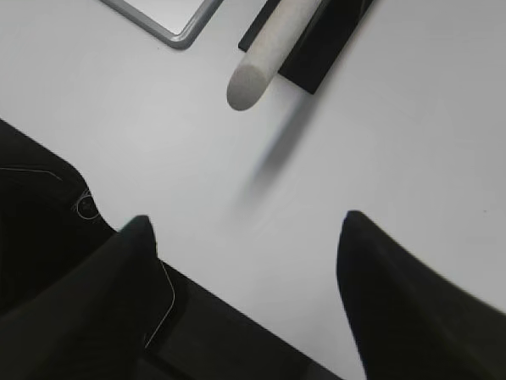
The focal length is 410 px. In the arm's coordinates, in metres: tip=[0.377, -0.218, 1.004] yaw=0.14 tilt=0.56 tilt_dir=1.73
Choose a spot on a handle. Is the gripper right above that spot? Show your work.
Handle: at (281, 31)
Spot straight below the gripper: (249, 227)
Offset right in the picture ≈ 0.017 m
Offset up in the picture ≈ 0.100 m
Picture right, in the arm's axes = (cos(yaw), sin(yaw)) = (cos(0.14), sin(0.14)) = (0.990, 0.140)
Picture up, in the arm's axes = (-sin(yaw), cos(yaw)) = (-0.140, 0.990)
Move = offset right × picture right + offset up × picture up = 0.017 × (0.990, 0.140) + 0.100 × (-0.140, 0.990) = (0.003, 0.101) m
New position = tip + move = (0.377, -0.218) + (0.003, 0.101) = (0.380, -0.117) m
Distance to move = √(0.003² + 0.101²) = 0.101 m
Lined up (within 0.02 m)? 0.101 ≥ 0.02, so no
